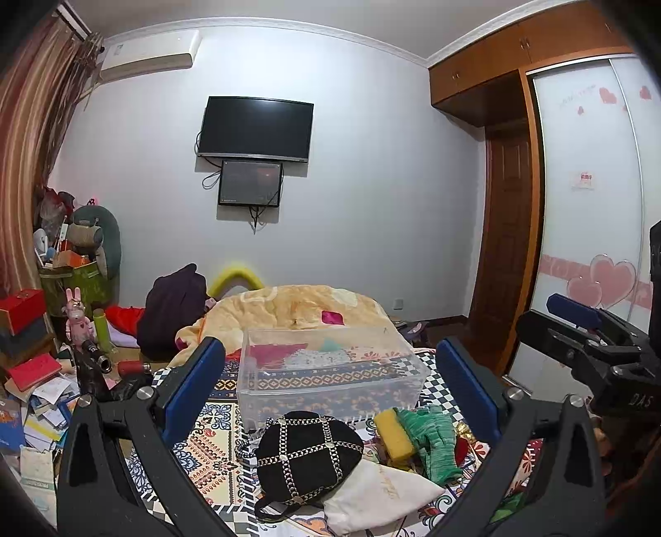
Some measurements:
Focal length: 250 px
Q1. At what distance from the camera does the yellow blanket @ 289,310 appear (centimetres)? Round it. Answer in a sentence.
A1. The estimated depth of the yellow blanket @ 289,310 from the camera is 93 centimetres.

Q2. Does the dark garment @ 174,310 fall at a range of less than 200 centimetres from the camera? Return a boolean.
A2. True

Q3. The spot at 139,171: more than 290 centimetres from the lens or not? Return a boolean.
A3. False

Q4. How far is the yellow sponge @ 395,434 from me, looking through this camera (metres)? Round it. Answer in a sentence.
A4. In camera coordinates, the yellow sponge @ 395,434 has a depth of 0.22 metres.

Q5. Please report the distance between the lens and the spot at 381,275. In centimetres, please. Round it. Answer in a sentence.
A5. Seen from the camera, the spot at 381,275 lies at a depth of 201 centimetres.

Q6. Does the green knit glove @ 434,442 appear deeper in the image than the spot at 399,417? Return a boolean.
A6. False

